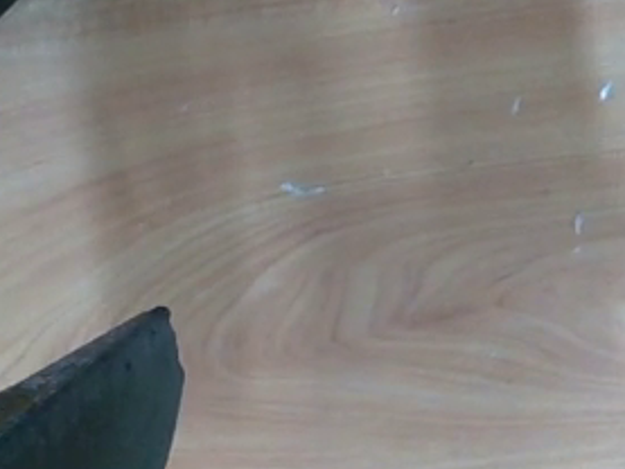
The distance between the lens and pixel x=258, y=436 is 0.19 m.
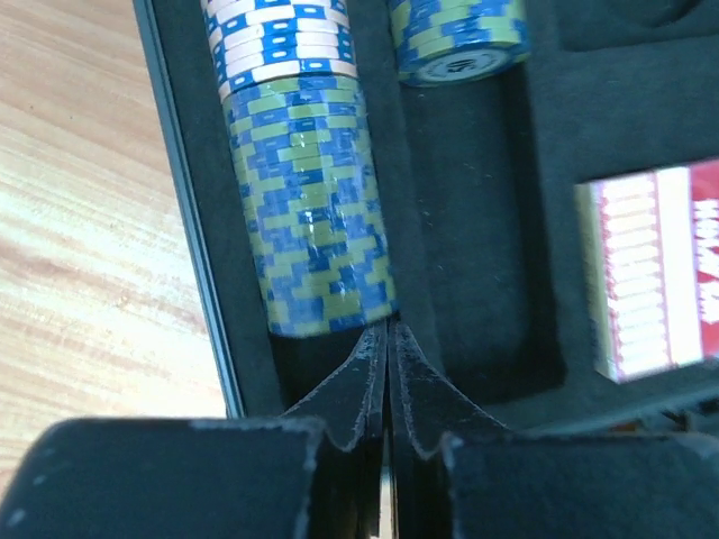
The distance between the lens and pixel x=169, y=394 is 0.20 m.
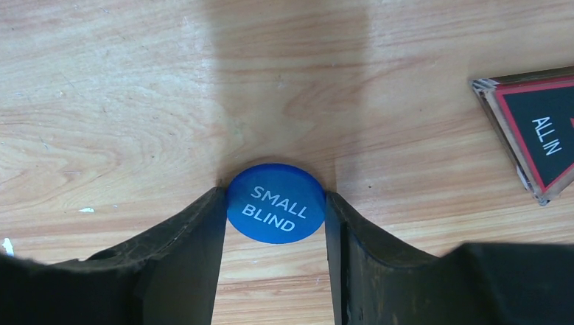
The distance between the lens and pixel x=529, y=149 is 0.12 m.
